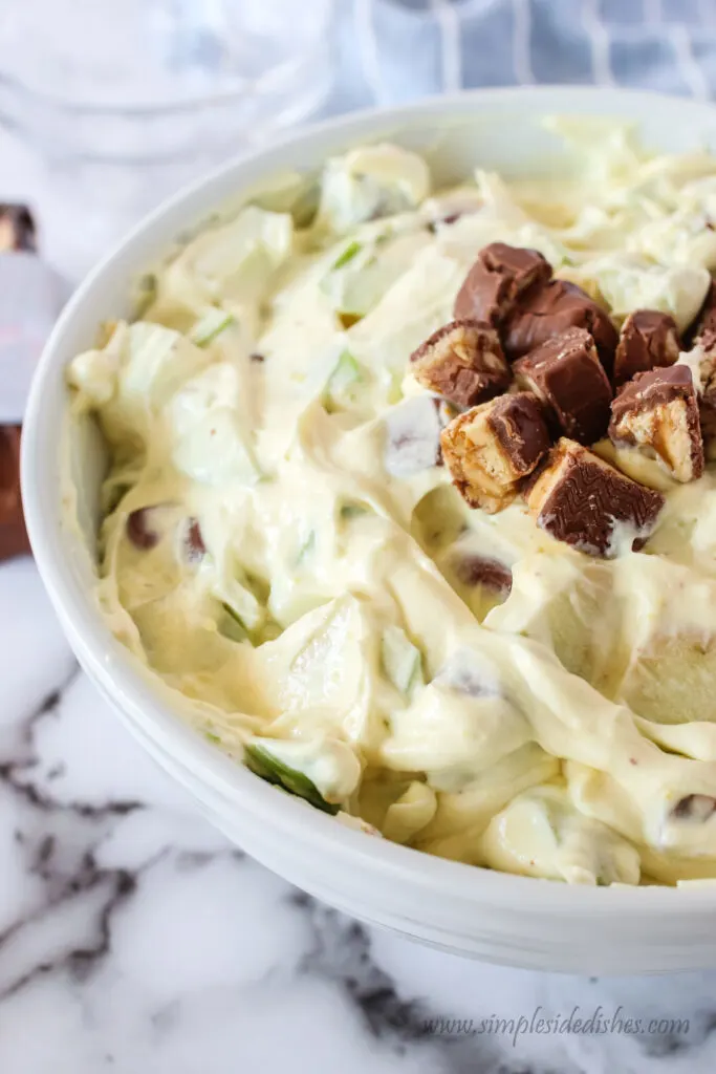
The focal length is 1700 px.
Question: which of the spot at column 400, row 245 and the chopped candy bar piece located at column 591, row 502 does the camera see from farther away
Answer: the spot at column 400, row 245

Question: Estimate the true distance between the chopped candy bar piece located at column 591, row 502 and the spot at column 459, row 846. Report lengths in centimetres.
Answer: approx. 7.0 centimetres

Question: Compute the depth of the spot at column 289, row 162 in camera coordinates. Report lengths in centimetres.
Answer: approx. 42.1 centimetres

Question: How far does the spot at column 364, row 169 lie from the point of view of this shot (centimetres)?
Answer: approx. 41.2 centimetres

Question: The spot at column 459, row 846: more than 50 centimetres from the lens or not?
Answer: no

